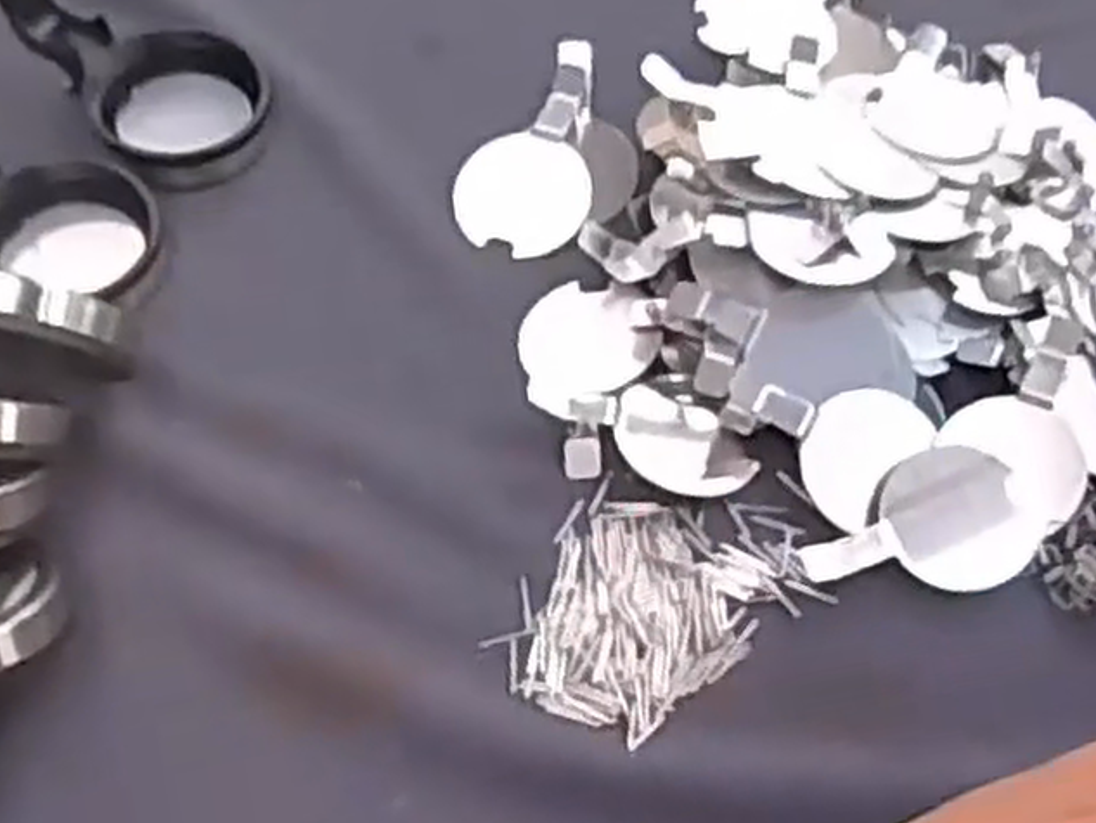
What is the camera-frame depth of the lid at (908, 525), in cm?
50.4
